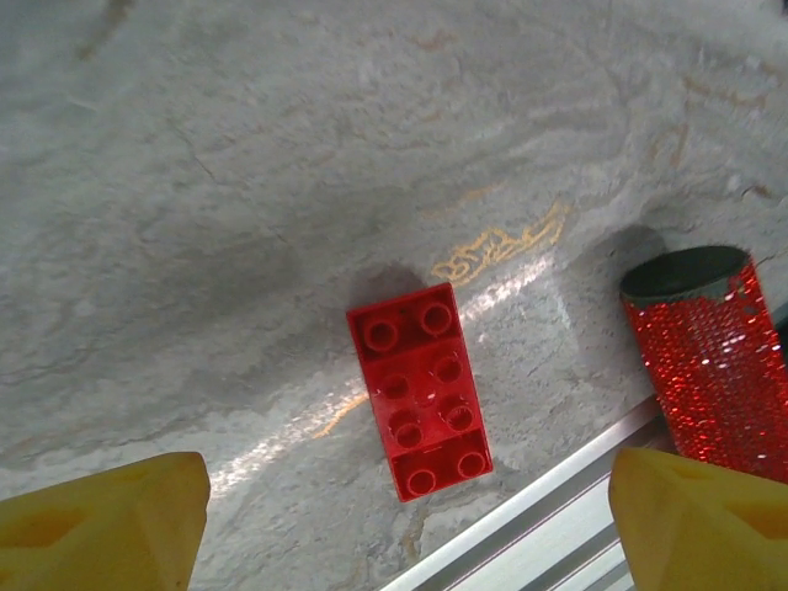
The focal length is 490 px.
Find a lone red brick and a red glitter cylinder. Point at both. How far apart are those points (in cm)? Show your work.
Lone red brick: pixel (419, 390), depth: about 14.3 cm
Red glitter cylinder: pixel (708, 369), depth: about 14.2 cm
Difference in the image plane: about 8.6 cm
Depth difference = 14.3 - 14.2 = 0.1 cm
Distance = sqrt(difference in the image plane^2 + depth difference^2) = sqrt(8.6^2 + 0.1^2) = 8.6 cm
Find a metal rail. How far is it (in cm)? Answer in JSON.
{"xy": [542, 530], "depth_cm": 18.6}
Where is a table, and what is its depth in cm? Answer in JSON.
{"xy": [246, 185], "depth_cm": 14.2}
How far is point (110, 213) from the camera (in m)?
0.136
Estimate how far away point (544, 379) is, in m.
0.173
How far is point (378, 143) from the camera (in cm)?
14.7
